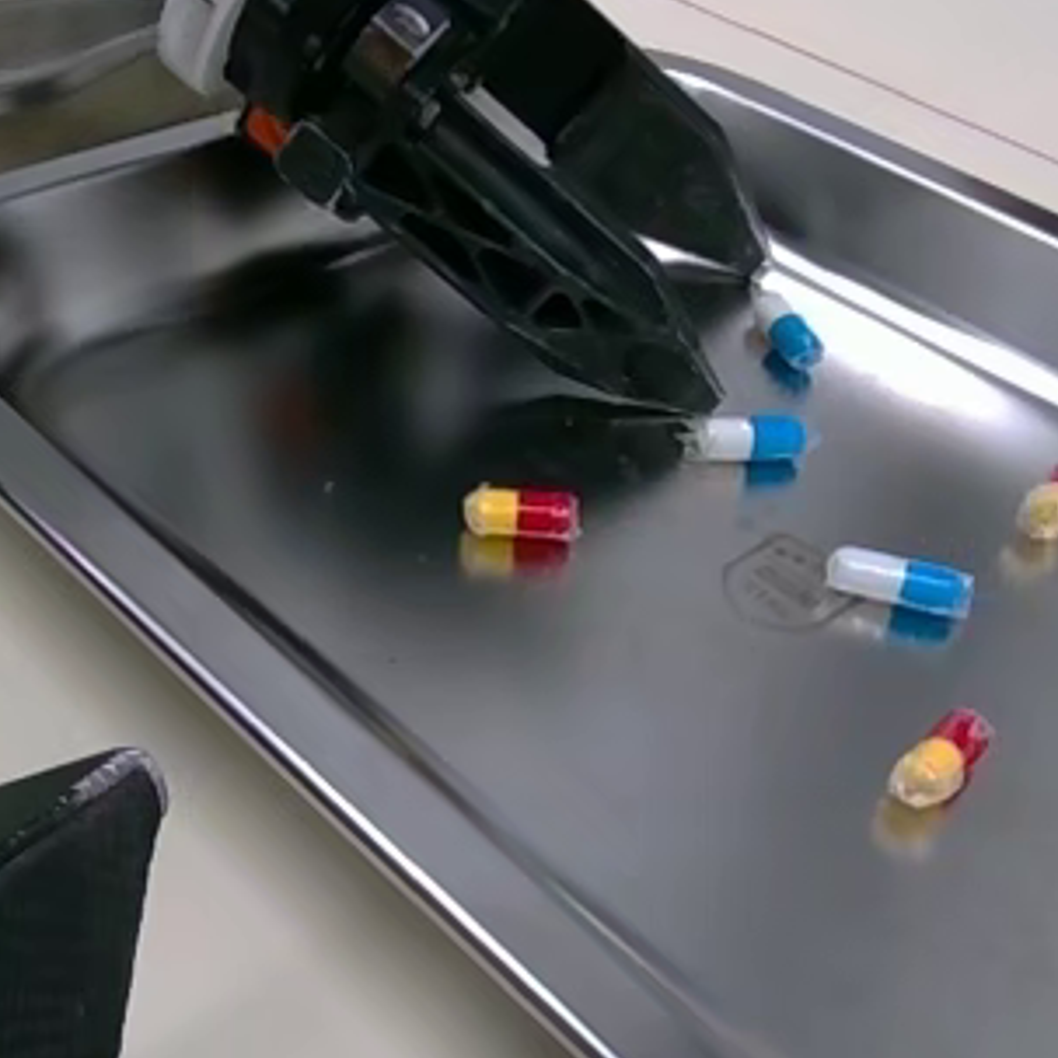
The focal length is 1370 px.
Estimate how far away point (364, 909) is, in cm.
16.9
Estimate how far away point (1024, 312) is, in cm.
28.6
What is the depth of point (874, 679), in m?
0.21
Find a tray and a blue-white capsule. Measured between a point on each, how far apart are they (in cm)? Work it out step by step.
Tray: pixel (616, 752), depth ≈ 19.4 cm
Blue-white capsule: pixel (913, 584), depth ≈ 22.1 cm
Difference across the image ≈ 5.7 cm
Depth difference = 22.1 − 19.4 = 2.7 cm
Straight-line distance = √(difference across the image² + depth difference²) = √(5.7² + 2.7²) = 6.3 cm
